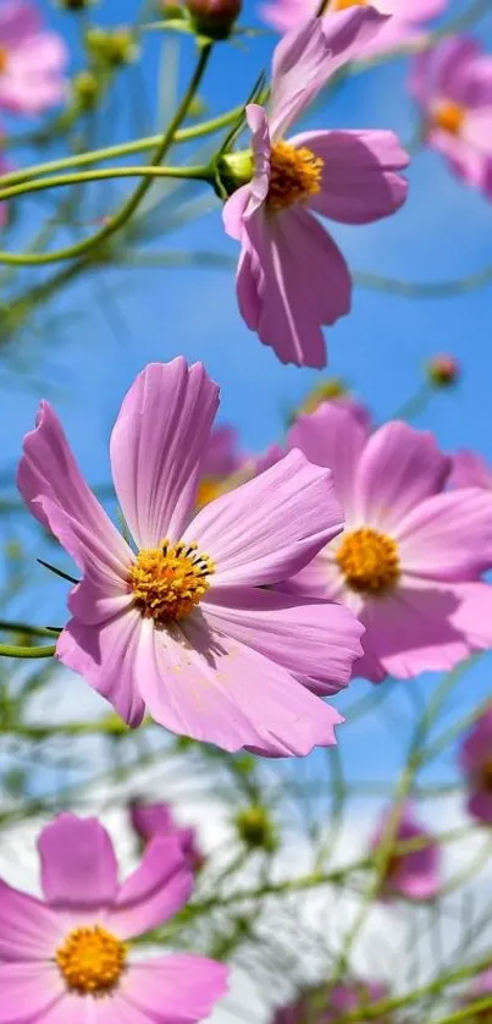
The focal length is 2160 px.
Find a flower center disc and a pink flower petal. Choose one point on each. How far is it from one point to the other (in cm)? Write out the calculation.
Flower center disc: at (169, 581), depth: about 40.5 cm
Pink flower petal: at (230, 693), depth: about 39.2 cm
Difference in the image plane: about 2.3 cm
Depth difference = 40.5 - 39.2 = 1.3 cm
Distance = sqrt(difference in the image plane^2 + depth difference^2) = sqrt(2.3^2 + 1.3^2) = 2.6 cm
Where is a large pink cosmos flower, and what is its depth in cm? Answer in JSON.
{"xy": [194, 577], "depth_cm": 41.1}
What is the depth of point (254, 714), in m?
0.386
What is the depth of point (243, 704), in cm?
38.9
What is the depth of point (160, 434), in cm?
40.5
